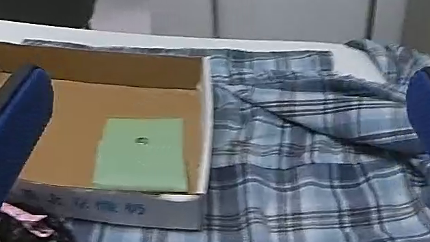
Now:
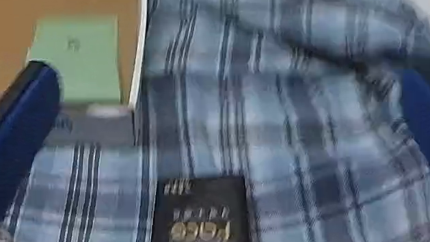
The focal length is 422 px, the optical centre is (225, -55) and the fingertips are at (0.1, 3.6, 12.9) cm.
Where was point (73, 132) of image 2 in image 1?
[141, 216]
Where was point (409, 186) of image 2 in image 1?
out of view
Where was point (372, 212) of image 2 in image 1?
out of view
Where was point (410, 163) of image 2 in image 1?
out of view
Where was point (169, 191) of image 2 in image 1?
out of view
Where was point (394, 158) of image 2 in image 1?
out of view
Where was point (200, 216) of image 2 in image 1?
out of view
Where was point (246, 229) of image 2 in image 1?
out of view
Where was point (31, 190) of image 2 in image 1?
out of view
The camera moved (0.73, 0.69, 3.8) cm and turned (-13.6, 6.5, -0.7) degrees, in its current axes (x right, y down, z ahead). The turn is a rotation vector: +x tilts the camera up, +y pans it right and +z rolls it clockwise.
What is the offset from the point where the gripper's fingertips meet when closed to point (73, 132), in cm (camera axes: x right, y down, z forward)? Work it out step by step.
In image 1: (141, 216)
Lens distortion: too large to triangulate
Depth by eye ≈ 22.2 cm
Right of the camera ≈ -9.1 cm
Down from the camera ≈ 11.1 cm
From the fingertips = (right, down, depth) - fingertips = (-9.1, 11.1, 22.2) - (0.1, 3.6, 12.9) = (-9.2, 7.5, 9.3) cm
Would the fingertips close on that exact spot? no
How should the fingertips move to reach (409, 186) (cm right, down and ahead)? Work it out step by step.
In image 1: out of view, so can't triangulate
Depth by eye ≈ 19.9 cm
Right of the camera ≈ 10.7 cm
Down from the camera ≈ 14.0 cm
From the fingertips = (right, down, depth) - fingertips = (10.7, 14.0, 19.9) - (0.1, 3.6, 12.9) = (10.6, 10.4, 7.0) cm
Would the fingertips close on that exact spot? no
